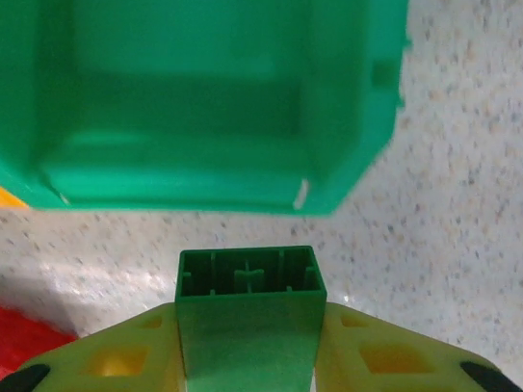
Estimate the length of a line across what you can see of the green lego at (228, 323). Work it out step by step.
Real size ≈ 3.1 cm
Opposite edges: (178, 326), (321, 320)
Size in pixels = √((321 - 178)² + (326 - 320)²) = 143 px
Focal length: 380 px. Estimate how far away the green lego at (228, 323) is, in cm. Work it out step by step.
Depth = focal length · real size / size in pixels = 380 · 3.1 / 143 = 8.2 cm
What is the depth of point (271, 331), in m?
0.080
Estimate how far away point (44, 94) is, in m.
0.139
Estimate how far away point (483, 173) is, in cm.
17.7
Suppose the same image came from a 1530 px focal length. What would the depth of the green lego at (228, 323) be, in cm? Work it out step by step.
Depth = focal length · real size / size in pixels = 1530 · 3.1 / 143 = 33.2 cm
